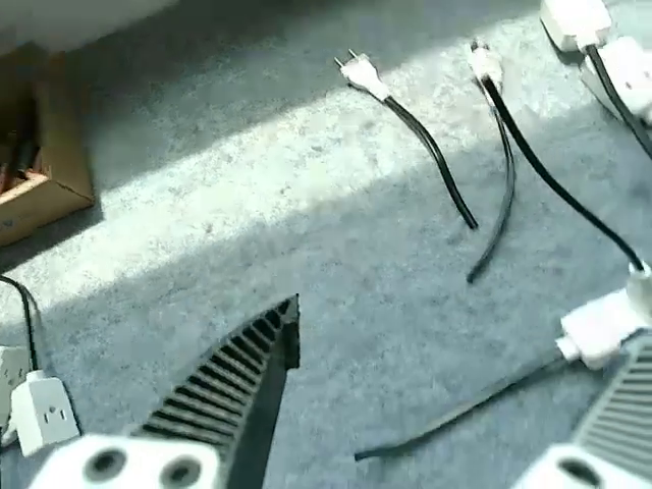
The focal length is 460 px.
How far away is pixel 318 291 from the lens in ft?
0.982

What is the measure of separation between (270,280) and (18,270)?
0.217 meters

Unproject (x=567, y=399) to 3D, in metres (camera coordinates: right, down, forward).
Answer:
(0.130, 0.083, 0.248)

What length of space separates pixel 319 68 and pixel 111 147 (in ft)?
0.599

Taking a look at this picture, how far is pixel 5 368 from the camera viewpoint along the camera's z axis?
317 millimetres

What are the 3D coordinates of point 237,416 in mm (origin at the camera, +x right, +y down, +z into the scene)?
(-17, 32, 87)

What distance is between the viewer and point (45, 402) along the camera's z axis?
12.06 inches

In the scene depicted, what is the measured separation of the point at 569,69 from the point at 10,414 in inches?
17.38

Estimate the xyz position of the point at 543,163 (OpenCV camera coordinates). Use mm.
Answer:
(135, -51, 286)

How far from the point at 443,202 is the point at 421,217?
1.7cm

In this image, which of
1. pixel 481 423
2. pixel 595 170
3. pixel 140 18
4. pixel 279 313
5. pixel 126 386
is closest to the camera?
pixel 279 313

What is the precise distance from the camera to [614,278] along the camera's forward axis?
25.8 centimetres

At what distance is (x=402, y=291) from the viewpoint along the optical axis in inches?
11.24

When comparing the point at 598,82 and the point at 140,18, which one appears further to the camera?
the point at 140,18

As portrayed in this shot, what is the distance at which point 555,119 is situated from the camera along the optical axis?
0.960 feet

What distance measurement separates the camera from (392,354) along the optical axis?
10.92 inches

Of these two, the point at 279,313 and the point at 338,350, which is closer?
the point at 279,313

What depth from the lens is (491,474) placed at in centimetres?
24.8

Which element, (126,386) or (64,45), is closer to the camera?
(126,386)

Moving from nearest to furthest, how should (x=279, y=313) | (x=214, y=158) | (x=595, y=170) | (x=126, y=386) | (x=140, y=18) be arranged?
(x=279, y=313) → (x=595, y=170) → (x=126, y=386) → (x=214, y=158) → (x=140, y=18)

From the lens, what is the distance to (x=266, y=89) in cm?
35.9

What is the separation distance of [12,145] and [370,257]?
327 mm

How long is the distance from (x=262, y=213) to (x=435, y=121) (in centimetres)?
13.5
